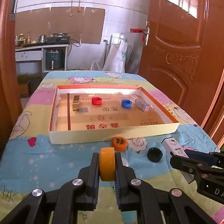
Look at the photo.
Input: the yellow-orange bottle cap at (107, 170), width
Output: Around 0.012 m
